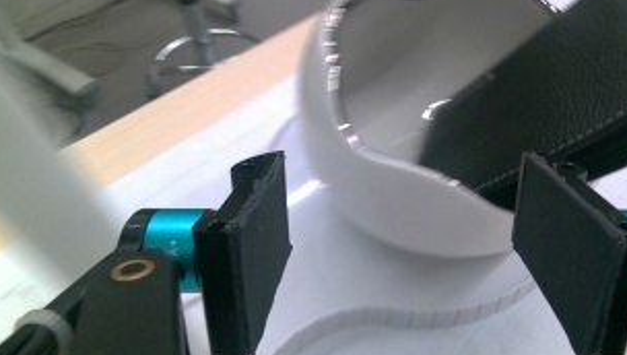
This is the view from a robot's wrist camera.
### Compute the depth of the surface at 3,1 in camera coordinates. Answer in a sentence.
It's about 178.8 cm away.

### Range to the white ceramic bowl at 380,192? Tell me briefly.
Approximately 15.7 cm.

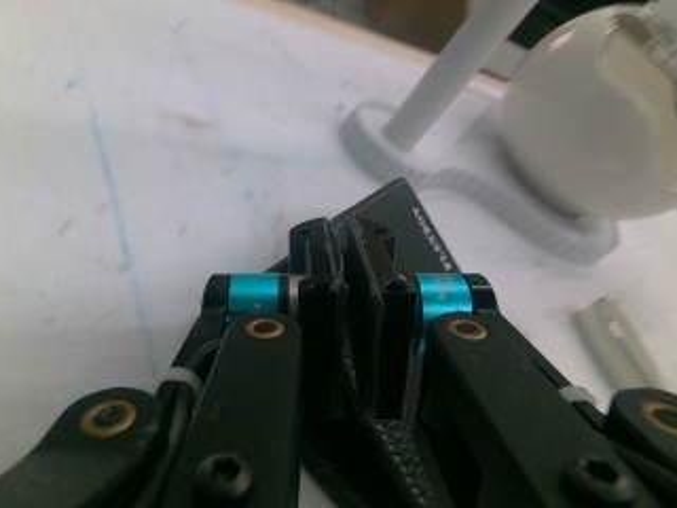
### Compute the depth of the surface at 559,454 in camera coordinates. Answer in a sentence.
It's about 5.2 cm away.

### Range to the surface at 199,176? Tell me briefly.
Approximately 17.2 cm.

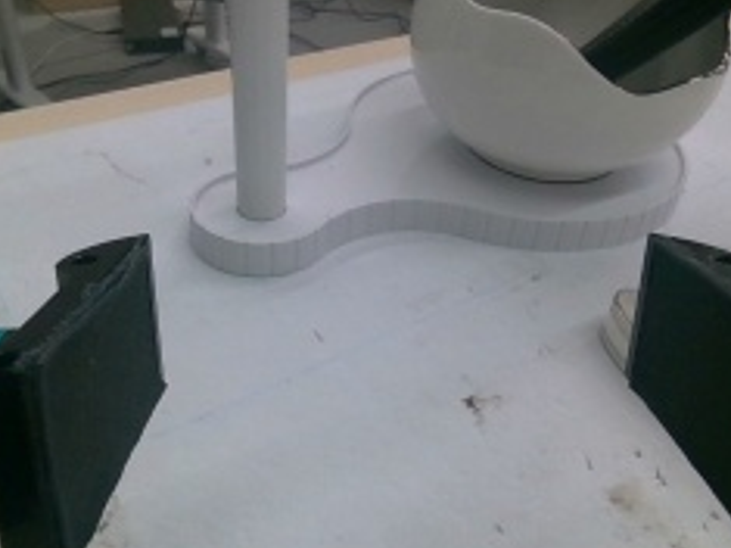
### Compute the depth of the bowl at 549,70 in camera coordinates. Answer in a sentence.
It's about 25.0 cm away.

### Range to the surface at 651,543? Tell me briefly.
Approximately 18.7 cm.

